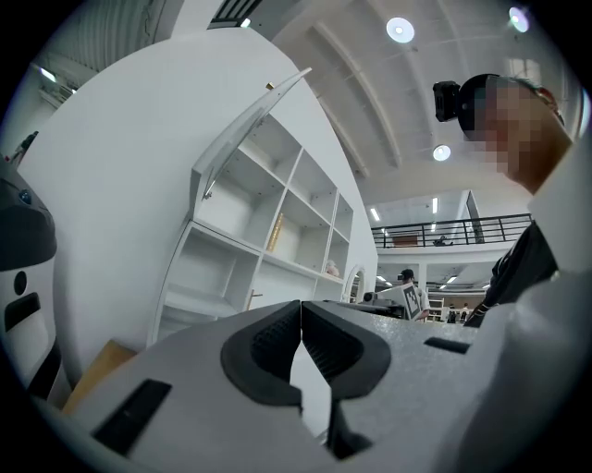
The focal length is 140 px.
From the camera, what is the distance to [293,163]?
2.256 feet

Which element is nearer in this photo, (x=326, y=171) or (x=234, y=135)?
(x=234, y=135)

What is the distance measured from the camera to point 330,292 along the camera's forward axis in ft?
3.201

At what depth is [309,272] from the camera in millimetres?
759

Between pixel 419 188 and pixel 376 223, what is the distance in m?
2.521

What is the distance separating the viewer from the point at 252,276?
0.484 meters

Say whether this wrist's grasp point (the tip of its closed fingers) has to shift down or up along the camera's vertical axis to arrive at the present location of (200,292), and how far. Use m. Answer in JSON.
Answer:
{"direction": "down", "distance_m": 0.202}

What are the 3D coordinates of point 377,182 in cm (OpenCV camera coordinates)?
(327.2, -214.8, 509.3)

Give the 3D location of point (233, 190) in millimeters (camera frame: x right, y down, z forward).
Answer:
(-333, -226, 665)

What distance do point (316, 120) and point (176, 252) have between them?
1.787 metres

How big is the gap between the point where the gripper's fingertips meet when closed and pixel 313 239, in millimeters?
803

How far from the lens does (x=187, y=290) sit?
1.511 feet

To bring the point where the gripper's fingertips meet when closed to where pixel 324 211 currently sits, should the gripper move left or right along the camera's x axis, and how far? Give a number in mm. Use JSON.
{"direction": "right", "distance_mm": 175}

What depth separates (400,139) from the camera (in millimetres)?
3404

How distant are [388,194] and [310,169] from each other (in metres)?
5.291

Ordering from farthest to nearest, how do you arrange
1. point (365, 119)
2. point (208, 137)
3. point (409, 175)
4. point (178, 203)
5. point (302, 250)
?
1. point (409, 175)
2. point (365, 119)
3. point (302, 250)
4. point (208, 137)
5. point (178, 203)

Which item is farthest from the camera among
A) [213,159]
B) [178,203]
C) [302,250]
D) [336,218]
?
[336,218]

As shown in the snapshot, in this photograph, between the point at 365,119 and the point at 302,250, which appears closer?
the point at 302,250

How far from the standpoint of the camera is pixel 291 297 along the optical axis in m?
0.896

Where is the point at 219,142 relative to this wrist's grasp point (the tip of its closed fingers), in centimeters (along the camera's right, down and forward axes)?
(-10.9, -17.2, 3.7)

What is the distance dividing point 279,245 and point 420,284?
4.178 meters

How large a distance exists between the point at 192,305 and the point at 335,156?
183.1 cm

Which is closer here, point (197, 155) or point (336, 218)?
point (197, 155)

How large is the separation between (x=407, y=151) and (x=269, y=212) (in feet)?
18.507

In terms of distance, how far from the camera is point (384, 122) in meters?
3.161

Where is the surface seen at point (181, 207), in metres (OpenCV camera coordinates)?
(-0.489, -0.114, 0.481)

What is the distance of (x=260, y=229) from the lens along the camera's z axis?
597mm
